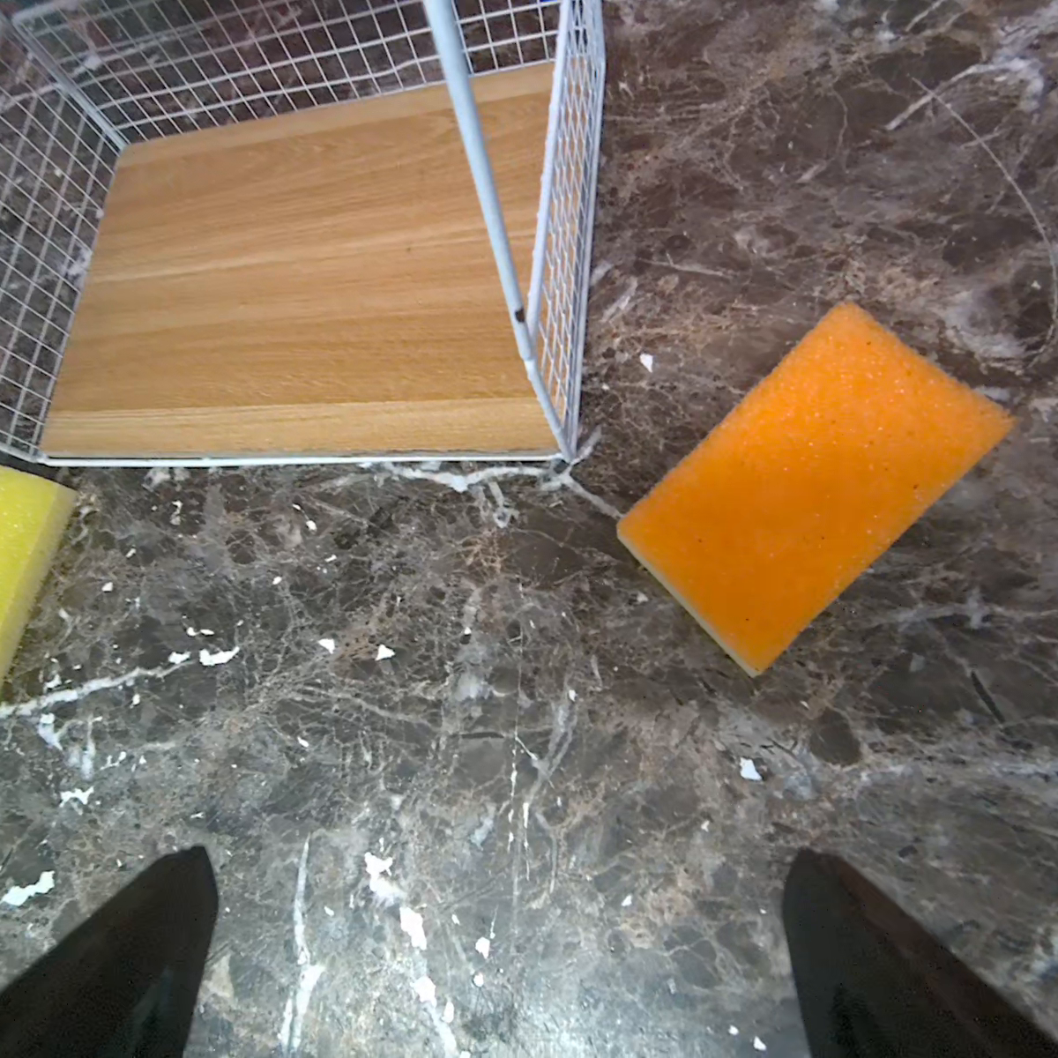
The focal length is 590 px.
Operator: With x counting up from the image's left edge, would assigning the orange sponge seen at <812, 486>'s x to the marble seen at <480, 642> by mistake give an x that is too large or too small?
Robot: too large
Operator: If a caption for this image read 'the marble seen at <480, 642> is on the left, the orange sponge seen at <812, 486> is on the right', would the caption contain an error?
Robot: no
